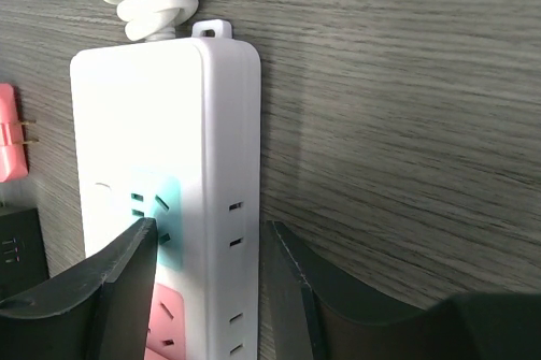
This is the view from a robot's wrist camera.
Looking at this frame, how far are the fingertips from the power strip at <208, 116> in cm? 4.4 cm
